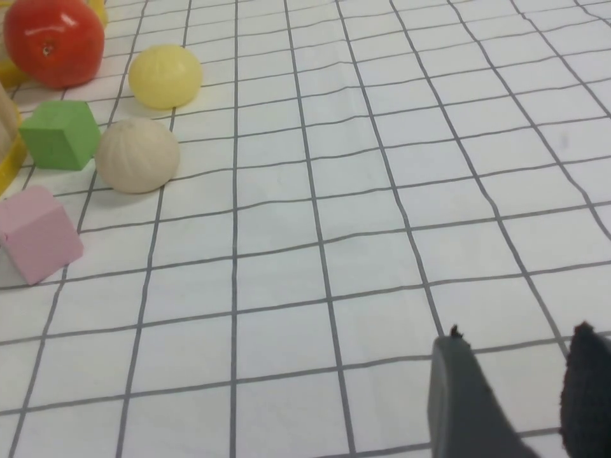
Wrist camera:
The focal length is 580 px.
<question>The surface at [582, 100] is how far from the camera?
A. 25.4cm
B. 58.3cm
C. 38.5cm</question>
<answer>C</answer>
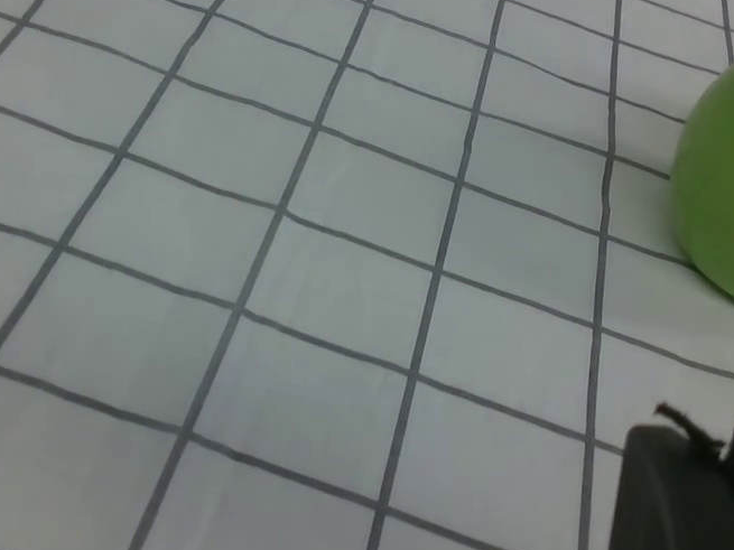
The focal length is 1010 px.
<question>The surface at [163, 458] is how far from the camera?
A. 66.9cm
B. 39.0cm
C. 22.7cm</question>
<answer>C</answer>
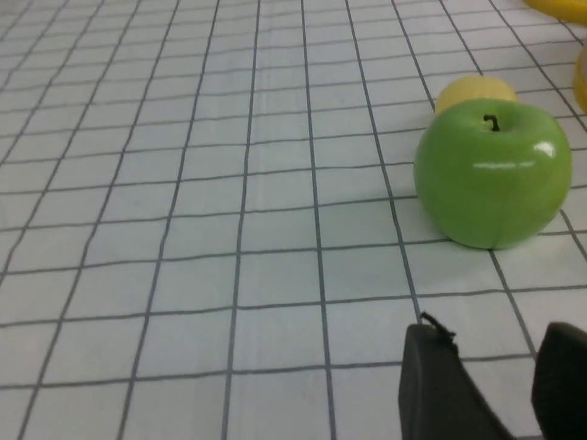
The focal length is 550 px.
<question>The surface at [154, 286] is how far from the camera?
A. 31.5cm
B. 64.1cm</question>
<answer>A</answer>
